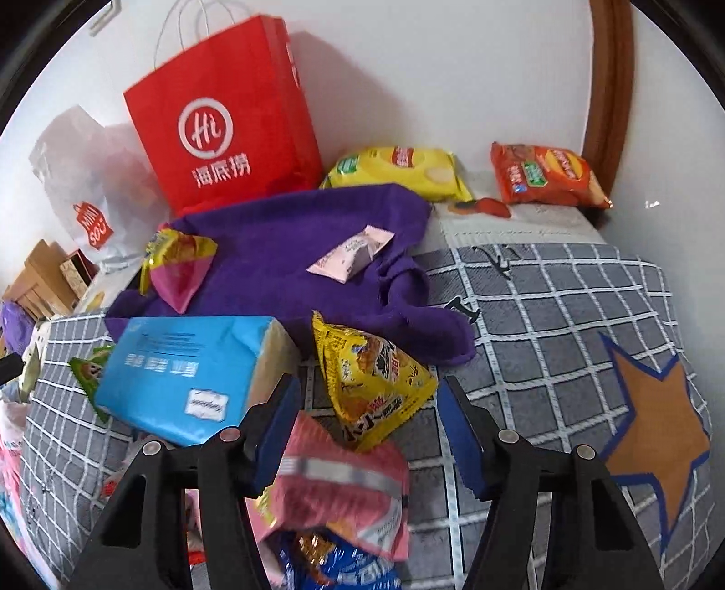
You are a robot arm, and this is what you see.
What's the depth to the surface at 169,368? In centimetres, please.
Close to 13.7 centimetres.
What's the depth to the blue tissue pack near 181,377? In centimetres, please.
Close to 13.2 centimetres.
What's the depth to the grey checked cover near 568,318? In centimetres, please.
Close to 18.6 centimetres.
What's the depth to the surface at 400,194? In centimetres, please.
Close to 29.3 centimetres.
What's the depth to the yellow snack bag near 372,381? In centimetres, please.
Close to 12.3 centimetres.
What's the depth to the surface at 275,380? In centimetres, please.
Close to 15.1 centimetres.
